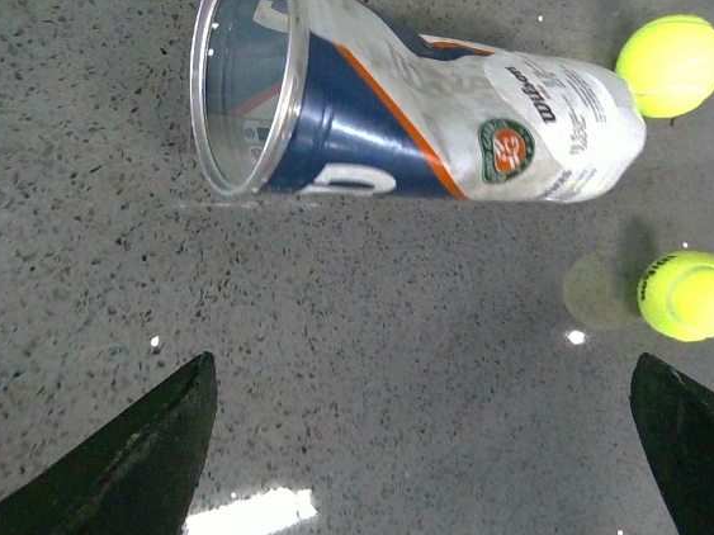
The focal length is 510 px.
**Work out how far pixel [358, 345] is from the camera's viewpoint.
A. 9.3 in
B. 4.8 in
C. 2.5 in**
A. 9.3 in

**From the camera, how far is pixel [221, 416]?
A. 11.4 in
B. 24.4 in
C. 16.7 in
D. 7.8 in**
D. 7.8 in

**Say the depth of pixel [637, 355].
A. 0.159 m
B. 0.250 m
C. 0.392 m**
C. 0.392 m

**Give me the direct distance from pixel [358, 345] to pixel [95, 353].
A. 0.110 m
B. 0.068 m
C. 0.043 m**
A. 0.110 m

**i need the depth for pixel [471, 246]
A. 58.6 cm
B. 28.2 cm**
B. 28.2 cm

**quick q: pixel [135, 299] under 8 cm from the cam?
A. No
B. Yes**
A. No

